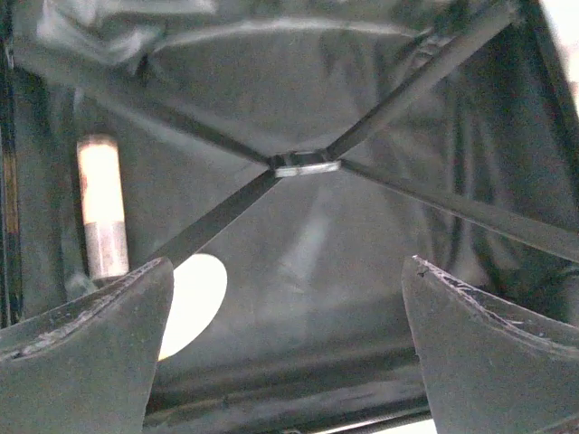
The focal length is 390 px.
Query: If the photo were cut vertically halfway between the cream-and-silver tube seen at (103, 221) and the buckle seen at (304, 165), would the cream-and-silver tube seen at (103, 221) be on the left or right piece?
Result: left
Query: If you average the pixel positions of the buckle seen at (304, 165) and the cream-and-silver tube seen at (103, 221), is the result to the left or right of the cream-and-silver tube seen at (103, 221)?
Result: right
